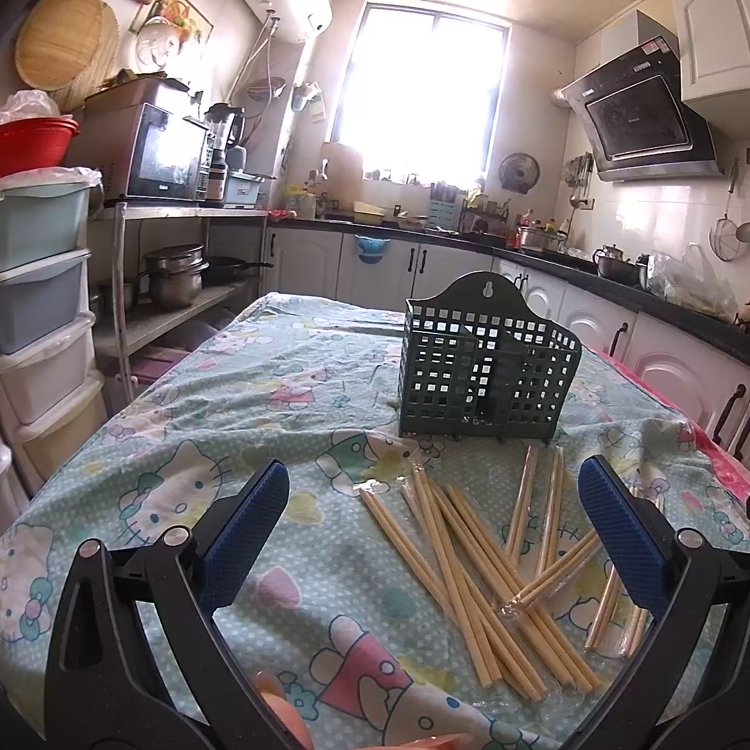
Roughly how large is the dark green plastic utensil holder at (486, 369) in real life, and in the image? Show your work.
Physical size ≈ 17.6 cm
Opposite edges: (486, 436), (495, 274)
Size in the image = √((495 - 486)² + (436 - 274)²) = 162 px
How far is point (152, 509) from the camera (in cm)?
17.8
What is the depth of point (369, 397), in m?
0.41
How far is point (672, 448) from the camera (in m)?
0.40
